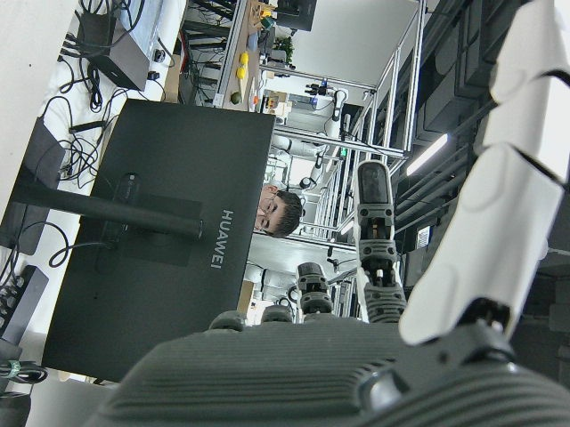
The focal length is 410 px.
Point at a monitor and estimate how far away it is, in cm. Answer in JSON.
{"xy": [153, 289], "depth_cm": 71.9}
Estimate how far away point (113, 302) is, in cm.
71.9
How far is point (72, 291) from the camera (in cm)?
72.9
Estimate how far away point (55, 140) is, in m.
0.749
